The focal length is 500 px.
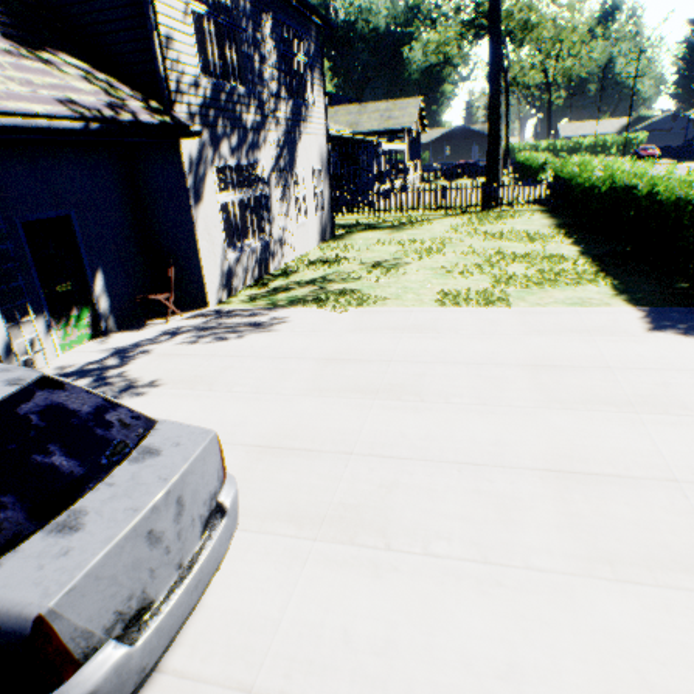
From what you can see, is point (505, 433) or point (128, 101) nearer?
point (505, 433)

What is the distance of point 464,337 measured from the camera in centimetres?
790

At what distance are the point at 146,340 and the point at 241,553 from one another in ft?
20.0

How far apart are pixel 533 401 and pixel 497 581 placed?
2861 mm

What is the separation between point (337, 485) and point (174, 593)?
205 cm

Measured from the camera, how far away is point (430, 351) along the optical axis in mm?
7421

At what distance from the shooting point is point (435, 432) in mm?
5190

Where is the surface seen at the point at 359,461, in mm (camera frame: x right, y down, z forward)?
(117, 1131, 4739)

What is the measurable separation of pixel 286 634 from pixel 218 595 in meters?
0.61

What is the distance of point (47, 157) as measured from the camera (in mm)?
8107

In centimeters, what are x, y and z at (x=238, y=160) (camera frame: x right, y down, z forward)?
(-254, -426, 1190)

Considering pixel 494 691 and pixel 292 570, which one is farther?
pixel 292 570

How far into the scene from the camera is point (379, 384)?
643cm

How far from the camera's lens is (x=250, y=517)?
13.2 ft

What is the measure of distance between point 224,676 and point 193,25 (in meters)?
11.1

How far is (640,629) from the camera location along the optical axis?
2877 millimetres

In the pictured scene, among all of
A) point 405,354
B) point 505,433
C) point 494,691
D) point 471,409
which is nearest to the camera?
point 494,691

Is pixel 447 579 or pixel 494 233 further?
pixel 494 233

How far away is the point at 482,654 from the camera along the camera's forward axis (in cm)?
276

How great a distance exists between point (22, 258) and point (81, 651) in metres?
7.25

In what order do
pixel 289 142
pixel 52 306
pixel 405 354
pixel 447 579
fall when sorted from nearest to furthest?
pixel 447 579 → pixel 405 354 → pixel 52 306 → pixel 289 142

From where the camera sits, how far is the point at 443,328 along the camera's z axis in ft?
27.6

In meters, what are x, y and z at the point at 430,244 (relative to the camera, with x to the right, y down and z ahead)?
(2.61, -3.13, 16.09)
